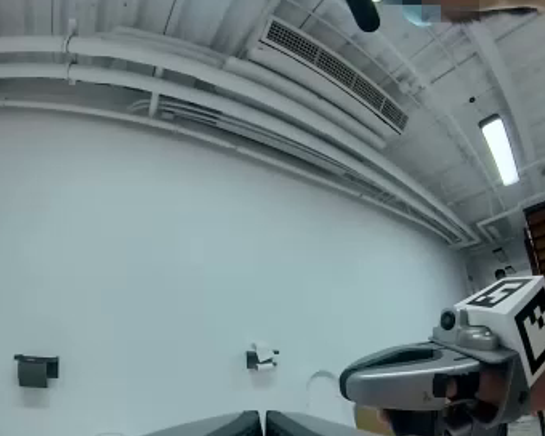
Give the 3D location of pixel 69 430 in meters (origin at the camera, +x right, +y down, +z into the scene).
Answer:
(-0.908, 0.863, 0.577)

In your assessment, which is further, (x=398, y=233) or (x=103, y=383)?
(x=398, y=233)

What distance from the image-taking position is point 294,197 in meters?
2.030

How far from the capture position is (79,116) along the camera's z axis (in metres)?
1.375

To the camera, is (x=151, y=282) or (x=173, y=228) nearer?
(x=151, y=282)

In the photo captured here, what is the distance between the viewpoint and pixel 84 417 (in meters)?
0.643

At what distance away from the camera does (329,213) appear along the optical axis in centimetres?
219.3

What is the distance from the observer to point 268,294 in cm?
147.3

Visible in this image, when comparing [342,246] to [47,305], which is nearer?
[47,305]

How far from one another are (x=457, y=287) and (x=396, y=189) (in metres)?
2.550

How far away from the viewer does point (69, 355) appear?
0.758 metres

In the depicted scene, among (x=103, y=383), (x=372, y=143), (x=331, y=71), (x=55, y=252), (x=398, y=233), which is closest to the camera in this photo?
(x=103, y=383)

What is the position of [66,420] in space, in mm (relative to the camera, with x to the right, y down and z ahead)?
(-921, 820, 594)

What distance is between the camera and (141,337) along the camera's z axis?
0.973 meters

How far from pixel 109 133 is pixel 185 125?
0.503 meters

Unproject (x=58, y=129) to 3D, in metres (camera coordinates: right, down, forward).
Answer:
(-1.317, -0.657, 1.257)

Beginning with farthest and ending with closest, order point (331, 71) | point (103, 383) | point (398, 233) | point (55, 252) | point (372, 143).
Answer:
point (398, 233) → point (372, 143) → point (331, 71) → point (55, 252) → point (103, 383)

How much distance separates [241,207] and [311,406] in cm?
133.3

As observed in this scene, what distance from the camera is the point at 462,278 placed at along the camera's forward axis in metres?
3.833

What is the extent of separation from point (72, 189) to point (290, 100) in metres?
1.414

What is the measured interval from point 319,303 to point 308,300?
0.110m

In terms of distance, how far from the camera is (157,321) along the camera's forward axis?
1053 millimetres

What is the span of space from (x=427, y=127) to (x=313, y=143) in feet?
4.130
